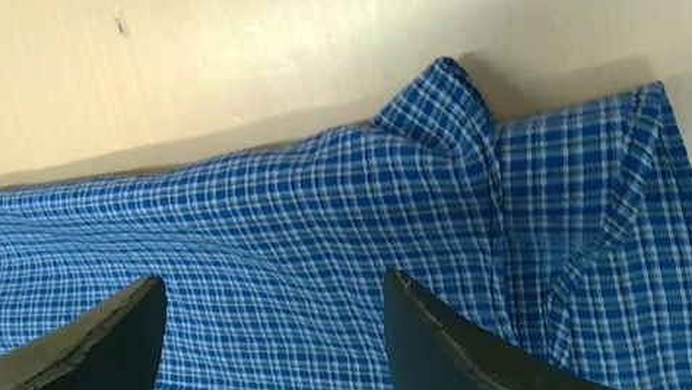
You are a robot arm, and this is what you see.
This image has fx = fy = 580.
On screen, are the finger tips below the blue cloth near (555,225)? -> yes
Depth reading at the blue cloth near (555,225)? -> approximately 6.8 in
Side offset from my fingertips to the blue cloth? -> right 3.3 in
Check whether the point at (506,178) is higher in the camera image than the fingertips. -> yes
